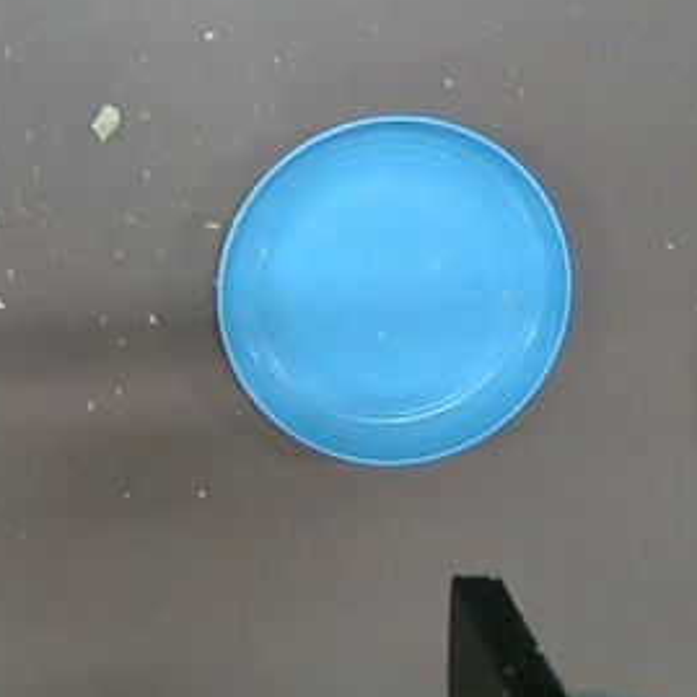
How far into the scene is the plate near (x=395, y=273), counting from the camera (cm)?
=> 57.8 cm, roughly.
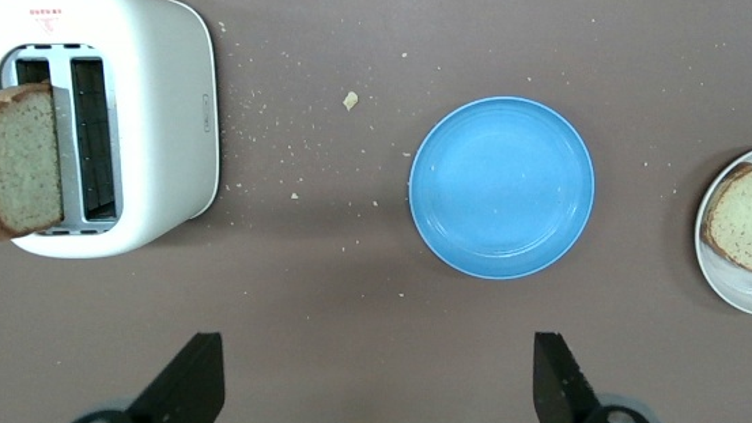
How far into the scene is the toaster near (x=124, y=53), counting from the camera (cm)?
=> 40.2 cm, roughly.
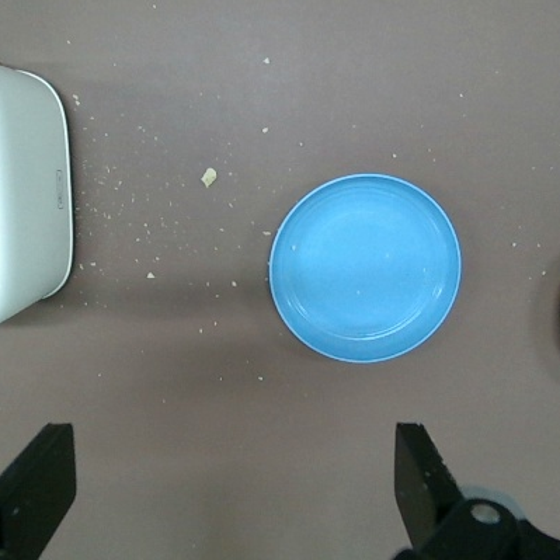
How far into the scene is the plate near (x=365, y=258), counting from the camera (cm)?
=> 57.8 cm, roughly.
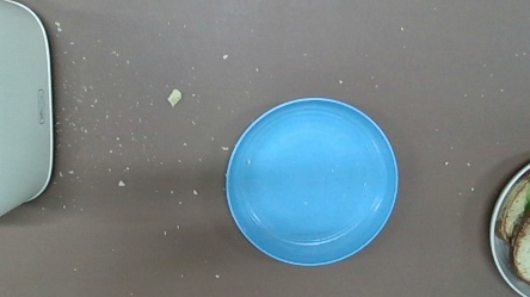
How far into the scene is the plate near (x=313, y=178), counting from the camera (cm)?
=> 55.1 cm, roughly.
